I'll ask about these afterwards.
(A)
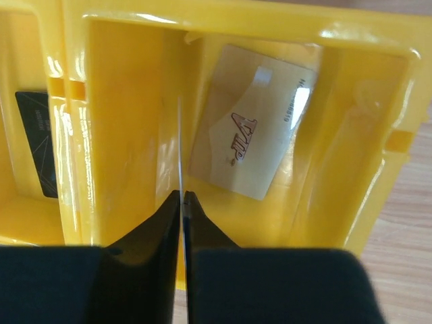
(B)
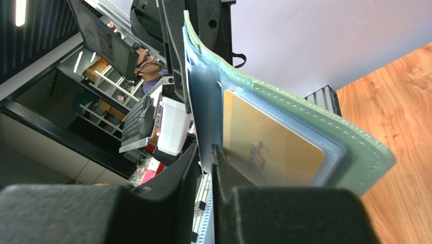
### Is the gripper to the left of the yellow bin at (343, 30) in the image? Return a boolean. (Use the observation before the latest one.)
True

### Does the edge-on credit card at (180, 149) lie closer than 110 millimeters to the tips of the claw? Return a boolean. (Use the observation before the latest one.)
True

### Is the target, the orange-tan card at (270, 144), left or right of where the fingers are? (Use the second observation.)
right

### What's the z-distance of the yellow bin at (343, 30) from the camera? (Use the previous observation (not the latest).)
That's 82 millimeters.

